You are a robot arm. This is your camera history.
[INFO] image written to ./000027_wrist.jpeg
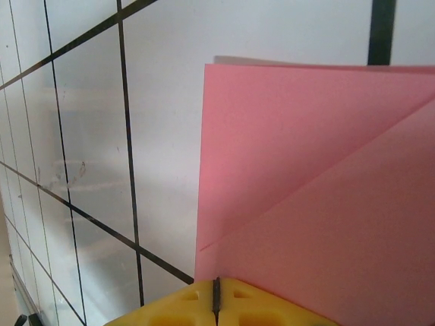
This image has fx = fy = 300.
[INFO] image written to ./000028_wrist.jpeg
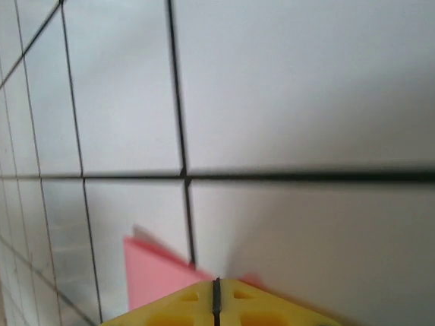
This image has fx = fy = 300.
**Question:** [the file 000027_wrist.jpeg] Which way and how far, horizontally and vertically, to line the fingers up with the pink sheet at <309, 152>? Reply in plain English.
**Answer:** In the plane perpendicular to the gripper's axis, the tool must move to align with the pink sheet at <309, 152> by 2.0 cm to the right and 5.0 cm up.

